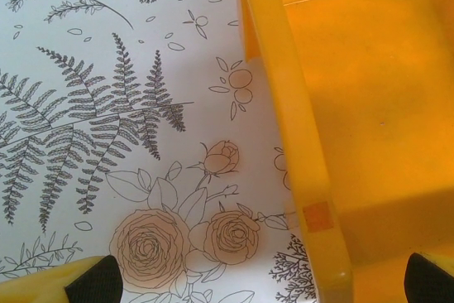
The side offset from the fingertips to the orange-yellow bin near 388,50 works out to 0.070 m right.
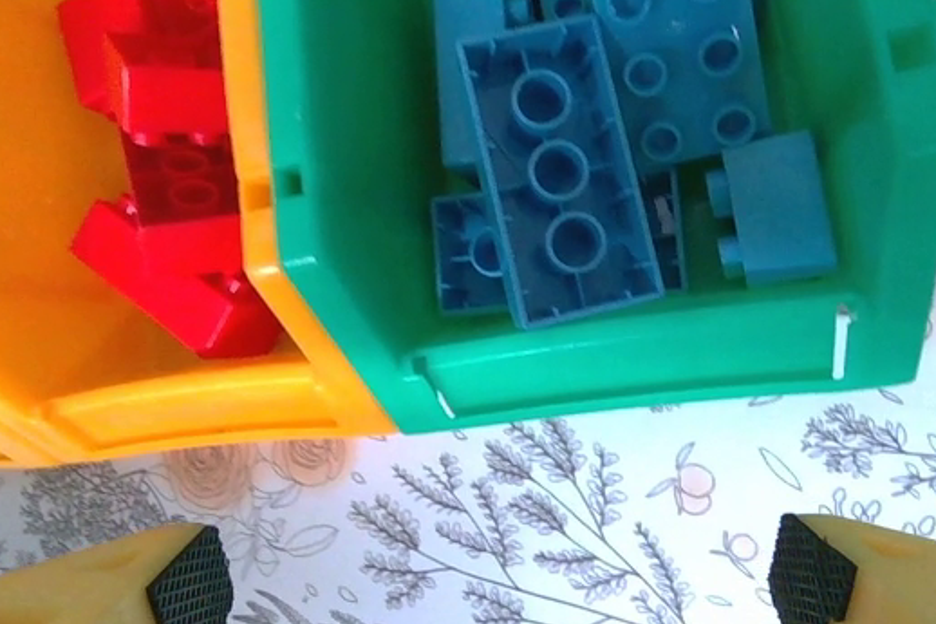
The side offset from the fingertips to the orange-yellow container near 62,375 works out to 0.132 m left.
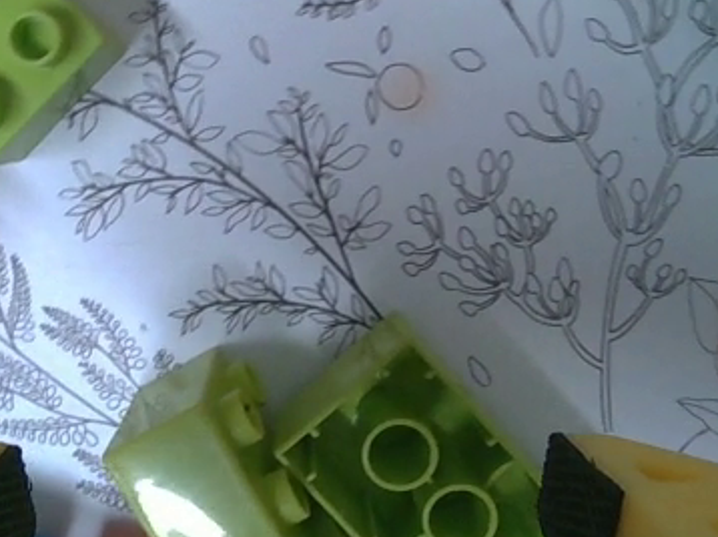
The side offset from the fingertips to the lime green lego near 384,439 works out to 0.019 m right.
